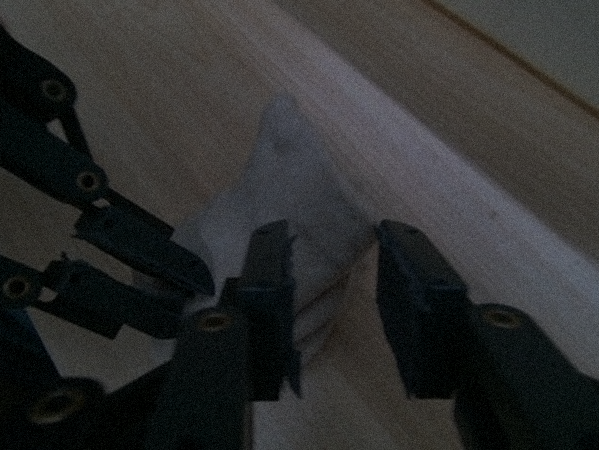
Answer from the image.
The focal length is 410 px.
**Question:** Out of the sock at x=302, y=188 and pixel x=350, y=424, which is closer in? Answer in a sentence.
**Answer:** The nearer one is the sock at x=302, y=188.

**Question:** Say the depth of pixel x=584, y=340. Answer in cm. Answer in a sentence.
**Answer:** The depth is 12.7 cm.

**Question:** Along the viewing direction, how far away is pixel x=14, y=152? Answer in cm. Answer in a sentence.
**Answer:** The depth is 9.3 cm.

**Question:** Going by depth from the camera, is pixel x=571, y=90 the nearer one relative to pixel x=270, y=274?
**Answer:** No.

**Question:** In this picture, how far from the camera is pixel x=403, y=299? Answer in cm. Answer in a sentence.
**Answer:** It's about 7.5 cm away.

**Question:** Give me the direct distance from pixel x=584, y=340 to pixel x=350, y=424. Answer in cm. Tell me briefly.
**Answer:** roughly 7.9 cm

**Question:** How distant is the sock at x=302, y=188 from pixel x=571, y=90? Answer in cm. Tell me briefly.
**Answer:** Somewhere around 12.0 cm.

